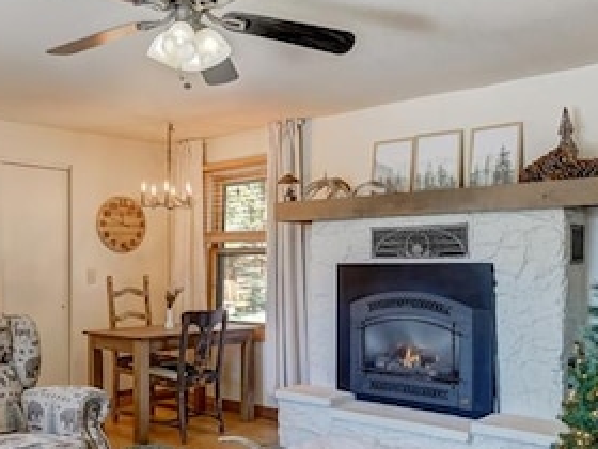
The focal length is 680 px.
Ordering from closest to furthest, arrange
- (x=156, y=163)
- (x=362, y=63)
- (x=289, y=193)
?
(x=362, y=63), (x=289, y=193), (x=156, y=163)

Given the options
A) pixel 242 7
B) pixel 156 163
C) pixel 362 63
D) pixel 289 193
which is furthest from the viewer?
pixel 156 163

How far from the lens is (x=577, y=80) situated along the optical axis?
4.06 metres

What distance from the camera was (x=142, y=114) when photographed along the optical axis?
5.09 metres

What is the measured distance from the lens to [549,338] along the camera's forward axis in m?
3.79

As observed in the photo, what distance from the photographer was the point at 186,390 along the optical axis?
4.84m

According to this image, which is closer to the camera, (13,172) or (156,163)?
(13,172)

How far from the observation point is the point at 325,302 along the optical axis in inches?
191

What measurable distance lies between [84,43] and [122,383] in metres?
4.09

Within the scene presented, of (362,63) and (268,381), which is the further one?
(268,381)

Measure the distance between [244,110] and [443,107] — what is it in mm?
1417

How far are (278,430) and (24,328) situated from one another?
2.13m

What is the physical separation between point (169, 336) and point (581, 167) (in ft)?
9.67

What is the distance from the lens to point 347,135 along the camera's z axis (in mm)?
5101

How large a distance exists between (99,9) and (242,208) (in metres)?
2.99

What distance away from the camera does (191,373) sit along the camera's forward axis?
4917 millimetres

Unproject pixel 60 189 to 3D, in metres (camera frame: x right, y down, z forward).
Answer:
(-2.01, -0.29, 5.66)

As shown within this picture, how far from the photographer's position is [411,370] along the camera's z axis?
14.3 ft

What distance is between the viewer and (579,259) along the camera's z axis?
12.9 feet

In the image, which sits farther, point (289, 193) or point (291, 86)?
point (289, 193)

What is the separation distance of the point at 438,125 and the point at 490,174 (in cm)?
53

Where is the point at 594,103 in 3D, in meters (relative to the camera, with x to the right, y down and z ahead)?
(1.69, -0.68, 3.99)

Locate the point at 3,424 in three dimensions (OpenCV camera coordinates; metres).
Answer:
(-1.50, 1.02, 3.33)
